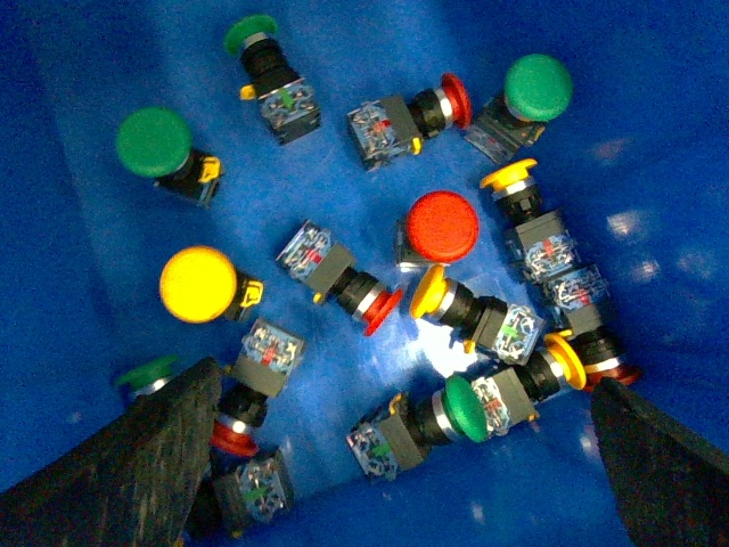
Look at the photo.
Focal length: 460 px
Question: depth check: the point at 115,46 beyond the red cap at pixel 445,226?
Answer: yep

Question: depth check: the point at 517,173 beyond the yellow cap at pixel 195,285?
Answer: yep

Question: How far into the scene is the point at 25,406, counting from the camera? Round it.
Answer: Approximately 20cm.

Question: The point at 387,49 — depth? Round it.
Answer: Close to 33cm.

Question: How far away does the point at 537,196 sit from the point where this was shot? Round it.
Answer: I'd say 29cm.

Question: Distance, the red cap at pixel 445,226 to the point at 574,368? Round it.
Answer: Somewhere around 12cm.

